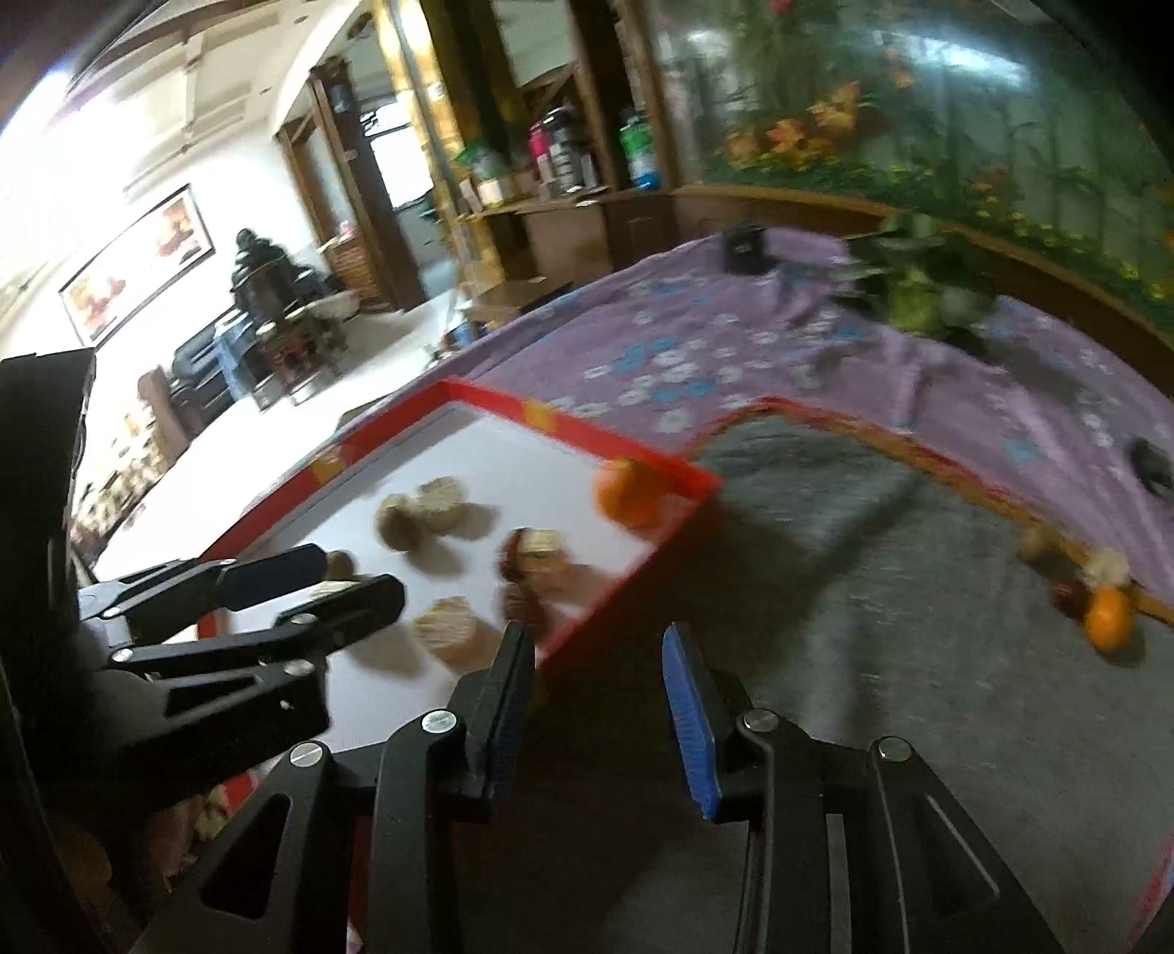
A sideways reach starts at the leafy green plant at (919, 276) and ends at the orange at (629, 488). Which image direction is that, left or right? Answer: left
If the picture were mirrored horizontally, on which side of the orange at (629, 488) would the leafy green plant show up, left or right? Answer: left
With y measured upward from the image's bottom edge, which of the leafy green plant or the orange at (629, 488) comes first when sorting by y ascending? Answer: the orange
